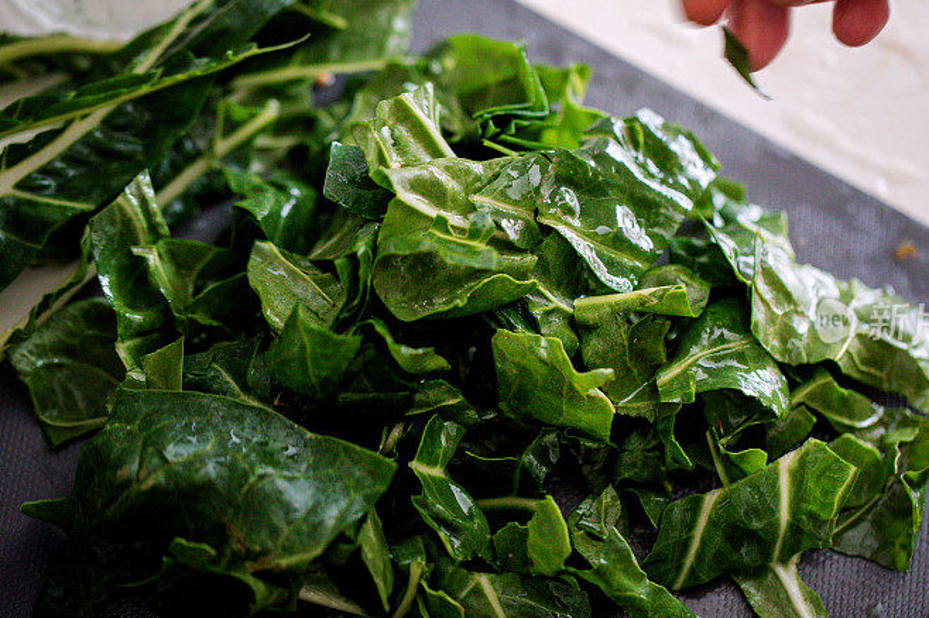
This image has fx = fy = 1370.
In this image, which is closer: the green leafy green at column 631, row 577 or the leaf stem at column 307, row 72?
The green leafy green is nearer the lens.

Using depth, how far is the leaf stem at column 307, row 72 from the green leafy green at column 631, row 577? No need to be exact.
Around 220 millimetres.

